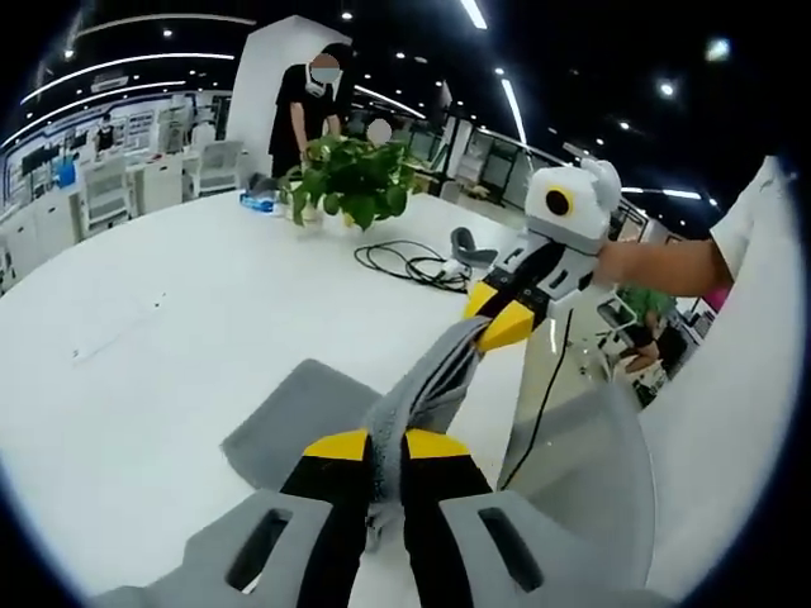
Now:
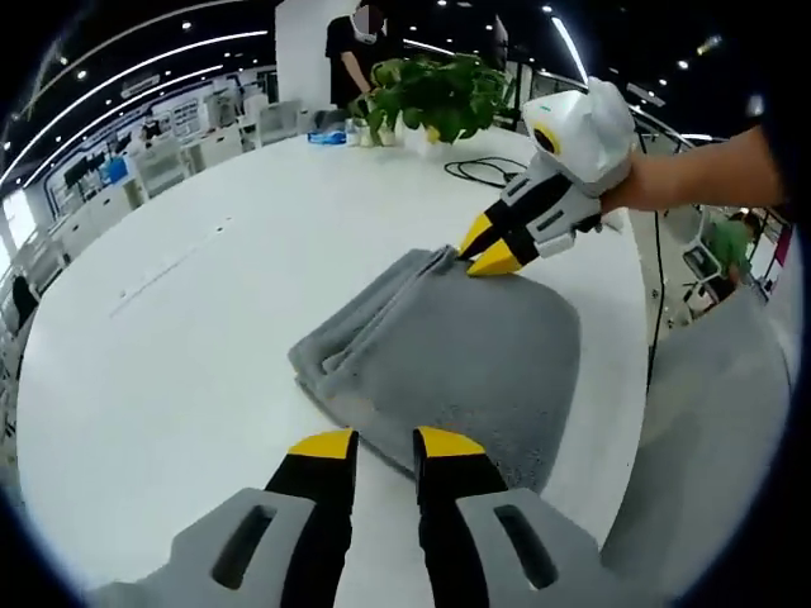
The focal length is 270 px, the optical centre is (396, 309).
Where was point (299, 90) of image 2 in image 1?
[244, 130]
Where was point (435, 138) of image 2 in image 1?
[351, 222]
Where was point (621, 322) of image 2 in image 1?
[490, 407]
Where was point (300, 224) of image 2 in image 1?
[225, 314]
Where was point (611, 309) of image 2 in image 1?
[481, 397]
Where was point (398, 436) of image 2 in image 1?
hidden
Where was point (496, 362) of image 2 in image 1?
hidden
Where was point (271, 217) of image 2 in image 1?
[201, 300]
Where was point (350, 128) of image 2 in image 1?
[278, 199]
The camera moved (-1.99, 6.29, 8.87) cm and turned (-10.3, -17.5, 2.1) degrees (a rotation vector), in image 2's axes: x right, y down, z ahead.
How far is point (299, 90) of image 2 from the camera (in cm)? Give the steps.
Same point in image 1: (244, 130)
Lens distortion: too large to triangulate
Depth by eye ≈ 229.4 cm
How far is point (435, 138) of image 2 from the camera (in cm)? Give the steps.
Same point in image 1: (351, 222)
Lens distortion: too large to triangulate
Depth by eye ≈ 54.8 cm
